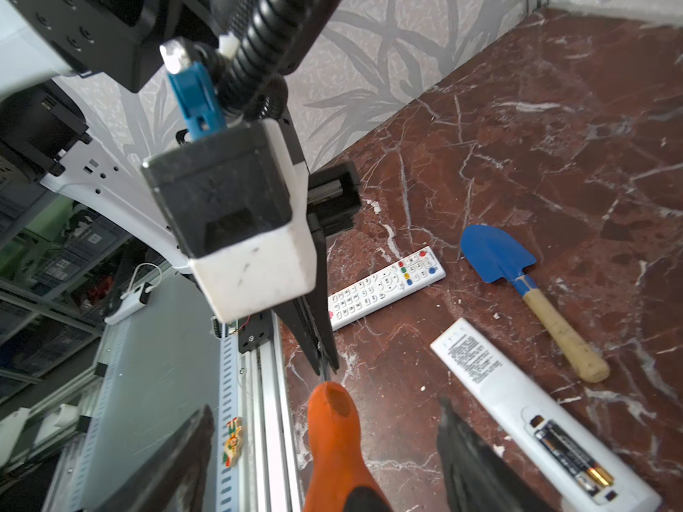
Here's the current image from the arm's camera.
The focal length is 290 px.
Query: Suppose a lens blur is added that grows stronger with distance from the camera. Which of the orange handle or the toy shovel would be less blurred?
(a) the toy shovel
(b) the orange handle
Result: b
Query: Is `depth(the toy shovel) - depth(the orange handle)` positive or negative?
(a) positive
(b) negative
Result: a
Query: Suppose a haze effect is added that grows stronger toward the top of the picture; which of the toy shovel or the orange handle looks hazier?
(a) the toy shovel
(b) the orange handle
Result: a
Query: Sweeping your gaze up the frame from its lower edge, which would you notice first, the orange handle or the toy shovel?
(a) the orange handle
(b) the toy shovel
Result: a
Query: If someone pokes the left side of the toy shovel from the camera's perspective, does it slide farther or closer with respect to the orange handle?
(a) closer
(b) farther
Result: b
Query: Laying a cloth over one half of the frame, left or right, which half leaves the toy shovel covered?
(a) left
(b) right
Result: b
